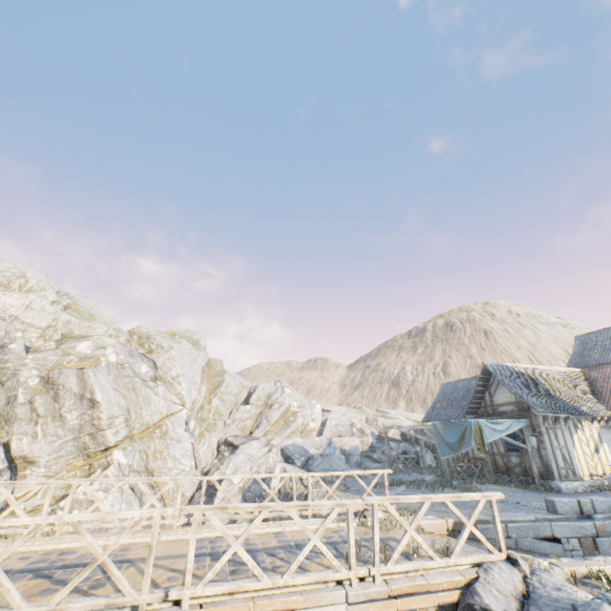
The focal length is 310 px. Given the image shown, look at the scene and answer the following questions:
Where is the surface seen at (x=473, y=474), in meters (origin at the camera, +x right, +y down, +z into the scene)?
(10.22, 10.28, 18.64)

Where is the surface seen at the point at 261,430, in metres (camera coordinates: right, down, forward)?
(-3.46, 9.71, 23.81)

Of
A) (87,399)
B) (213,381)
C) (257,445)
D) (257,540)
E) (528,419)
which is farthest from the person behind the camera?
(213,381)

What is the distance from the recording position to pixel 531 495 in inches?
516

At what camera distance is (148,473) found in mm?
18703

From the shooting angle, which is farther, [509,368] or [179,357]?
[179,357]

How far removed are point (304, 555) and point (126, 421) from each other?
19.0 metres

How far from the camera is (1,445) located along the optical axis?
15000mm

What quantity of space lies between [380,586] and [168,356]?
24.4 meters

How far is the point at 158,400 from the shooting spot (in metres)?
21.8

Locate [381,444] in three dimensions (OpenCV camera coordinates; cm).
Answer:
(659, 1206, 2652)

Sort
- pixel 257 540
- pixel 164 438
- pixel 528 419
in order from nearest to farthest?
pixel 257 540 → pixel 528 419 → pixel 164 438

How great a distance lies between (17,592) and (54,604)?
50 centimetres

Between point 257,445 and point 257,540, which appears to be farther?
point 257,445

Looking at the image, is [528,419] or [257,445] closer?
[528,419]

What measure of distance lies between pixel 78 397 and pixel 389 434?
2136 cm

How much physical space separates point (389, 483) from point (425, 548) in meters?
11.5

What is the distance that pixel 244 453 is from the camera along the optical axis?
21.3 m

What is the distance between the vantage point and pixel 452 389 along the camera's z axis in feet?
78.4

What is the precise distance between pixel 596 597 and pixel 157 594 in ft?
19.3

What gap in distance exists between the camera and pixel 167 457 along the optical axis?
19969mm

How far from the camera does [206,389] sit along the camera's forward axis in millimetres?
26438

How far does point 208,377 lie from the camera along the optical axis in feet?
96.1
